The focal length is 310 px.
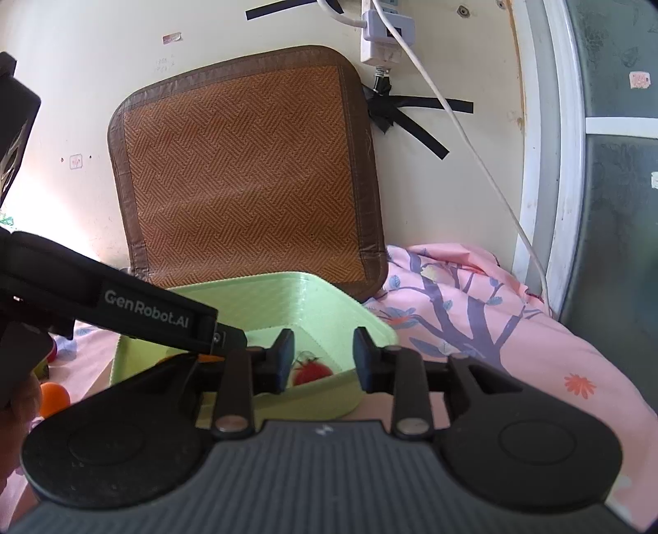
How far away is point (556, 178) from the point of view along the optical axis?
35.8 centimetres

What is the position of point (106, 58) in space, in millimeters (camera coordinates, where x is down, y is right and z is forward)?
(-340, -357, 324)

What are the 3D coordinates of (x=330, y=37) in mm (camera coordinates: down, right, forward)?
(-317, 12, 343)

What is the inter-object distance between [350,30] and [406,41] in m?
0.092

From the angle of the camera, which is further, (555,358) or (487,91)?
(487,91)

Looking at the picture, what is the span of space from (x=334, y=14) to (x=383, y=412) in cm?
39.8

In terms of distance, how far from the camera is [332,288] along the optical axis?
26.0 centimetres

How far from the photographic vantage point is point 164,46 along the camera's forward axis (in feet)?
1.087

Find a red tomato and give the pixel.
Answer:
(311, 369)

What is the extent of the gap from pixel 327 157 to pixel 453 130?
195 millimetres

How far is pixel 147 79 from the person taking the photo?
0.346 metres

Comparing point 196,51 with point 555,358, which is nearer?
point 555,358

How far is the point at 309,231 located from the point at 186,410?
1.155ft

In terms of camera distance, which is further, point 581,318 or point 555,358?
point 581,318

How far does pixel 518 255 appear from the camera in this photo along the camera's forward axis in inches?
17.31

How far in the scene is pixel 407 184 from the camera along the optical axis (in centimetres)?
41.6

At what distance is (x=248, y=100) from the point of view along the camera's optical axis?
1.158 ft

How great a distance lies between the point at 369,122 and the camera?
14.71 inches
